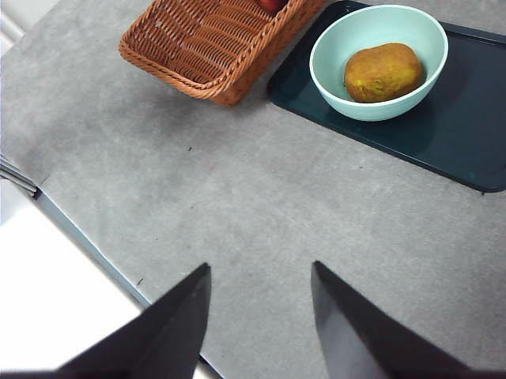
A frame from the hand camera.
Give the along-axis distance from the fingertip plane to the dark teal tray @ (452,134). approximately 22.1 cm
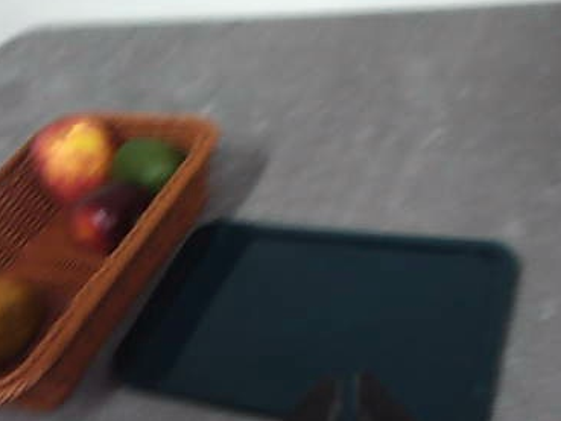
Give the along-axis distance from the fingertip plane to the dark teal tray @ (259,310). approximately 34.0 cm
